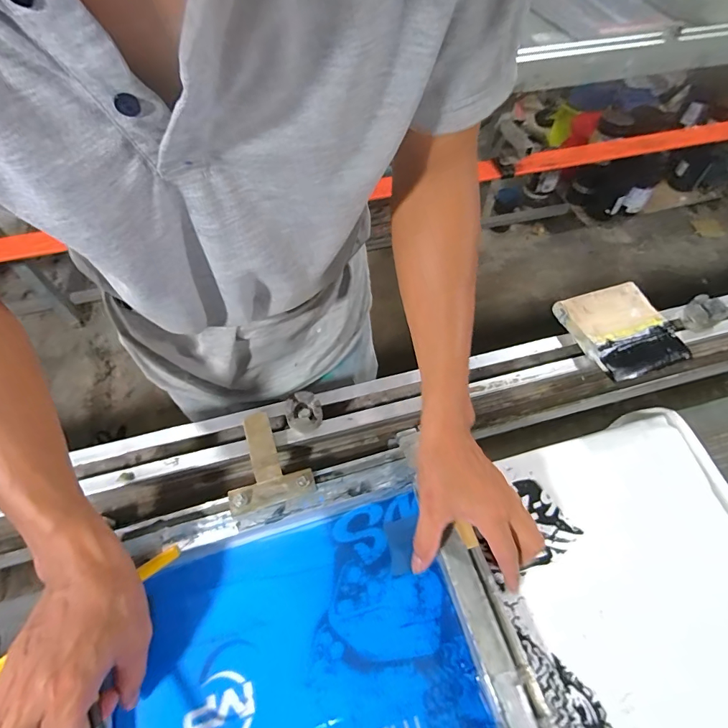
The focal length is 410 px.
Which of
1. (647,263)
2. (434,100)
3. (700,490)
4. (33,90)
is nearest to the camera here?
(33,90)

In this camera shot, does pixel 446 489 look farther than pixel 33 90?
Yes

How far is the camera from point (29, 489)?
30.0 centimetres

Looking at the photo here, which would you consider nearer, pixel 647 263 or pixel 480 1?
pixel 480 1

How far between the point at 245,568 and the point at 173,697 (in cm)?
10.5

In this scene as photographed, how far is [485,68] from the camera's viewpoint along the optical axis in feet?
0.864

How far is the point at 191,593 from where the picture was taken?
37.4 centimetres

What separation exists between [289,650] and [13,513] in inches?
9.68

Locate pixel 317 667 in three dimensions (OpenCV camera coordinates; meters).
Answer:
(-0.040, 0.260, 0.351)

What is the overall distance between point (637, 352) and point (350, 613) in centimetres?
41.6

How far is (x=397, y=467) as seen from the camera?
0.420 m

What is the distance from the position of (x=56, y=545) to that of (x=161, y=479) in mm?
128

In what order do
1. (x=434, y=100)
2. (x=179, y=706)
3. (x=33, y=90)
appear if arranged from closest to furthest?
(x=33, y=90) < (x=434, y=100) < (x=179, y=706)

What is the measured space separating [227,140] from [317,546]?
351mm

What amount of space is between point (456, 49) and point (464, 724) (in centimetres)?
49.4

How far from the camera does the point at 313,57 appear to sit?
20.4cm

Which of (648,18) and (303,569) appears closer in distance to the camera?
(303,569)

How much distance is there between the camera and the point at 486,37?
0.250 m

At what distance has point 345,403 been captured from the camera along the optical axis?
47.6 cm

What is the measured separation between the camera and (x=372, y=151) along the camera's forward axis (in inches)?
11.12

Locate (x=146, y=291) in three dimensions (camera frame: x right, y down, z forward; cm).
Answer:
(-15.4, -5.1, 28.9)

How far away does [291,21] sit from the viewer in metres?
0.186

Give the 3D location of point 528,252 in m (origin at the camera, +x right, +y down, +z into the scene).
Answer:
(0.676, -0.460, 1.686)
